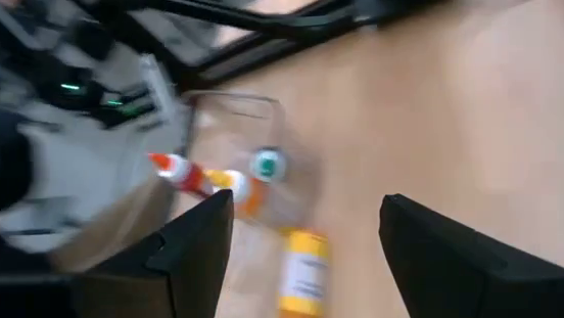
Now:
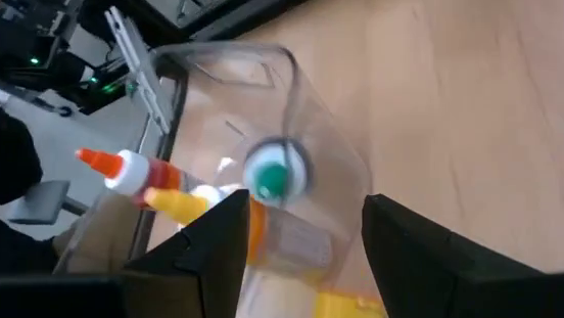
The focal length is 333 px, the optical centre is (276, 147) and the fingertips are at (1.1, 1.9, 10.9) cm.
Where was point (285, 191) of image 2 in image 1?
[275, 172]
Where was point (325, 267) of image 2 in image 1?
[296, 222]
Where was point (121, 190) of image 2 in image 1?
[173, 179]
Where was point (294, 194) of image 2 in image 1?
[280, 174]
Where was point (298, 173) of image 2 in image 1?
[282, 166]
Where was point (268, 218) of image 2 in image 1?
[264, 187]
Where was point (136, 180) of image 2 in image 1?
[182, 172]
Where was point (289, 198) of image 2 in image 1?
[277, 176]
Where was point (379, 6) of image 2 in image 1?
[337, 65]
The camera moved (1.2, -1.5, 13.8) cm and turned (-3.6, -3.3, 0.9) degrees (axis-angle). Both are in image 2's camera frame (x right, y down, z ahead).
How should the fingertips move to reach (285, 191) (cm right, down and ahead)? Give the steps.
In image 1: (275, 172)
Lens distortion: small
With the camera's turn undone = (275, 172) rotated by (3.6, 3.3, -0.9) degrees = (294, 151)
Disparity in y = 151 − 191 = -40 px
Pixels from centre = 151 − 147 = 4 px
Depth = (focal length × move down − pixels from centre × move ahead) ÷ disparity = (333 × (-1.5) − 4 × 13.8) ÷ (-40) = (-499.5 − 55.2) ÷ (-40) = -554.7 ÷ (-40) = 13.9 cm
Right of the camera = (x − centre x) × depth ÷ focal length = (285 − 276) × 13.9 ÷ 333 = 0.4 cm
Down from the camera = (y − centre y) × depth ÷ focal length = (191 − 147) × 13.9 ÷ 333 = 1.8 cm
Offset = (right, down, depth) − fingertips = (0.4, 1.8, 13.9) − (1.1, 1.9, 10.9) = (-0.7, -0.1, 3.0) cm
Between the fingers? no
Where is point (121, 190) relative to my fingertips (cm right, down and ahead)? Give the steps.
In image 1: (173, 179)
Lens distortion: small
With the camera's turn undone = (173, 179) rotated by (3.6, 3.3, -0.9) degrees = (194, 159)
Disparity in x = 194 − 121 = 73 px
Pixels from centre = 194 − 276 = -82 px
Depth = (focal length × move right − pixels from centre × move ahead) ÷ disparity = (333 × 1.2 − (-82) × 13.8) ÷ 73 = (399.6 − (-1131.6)) ÷ 73 = 1531.2 ÷ 73 = 21.0 cm
Right of the camera ≈ -9.9 cm
Down from the camera ≈ 2.8 cm
Offset = (right, down, depth) − fingertips = (-9.9, 2.8, 21.0) − (1.1, 1.9, 10.9) = (-11.0, 0.9, 10.1) cm
Between the fingers? no
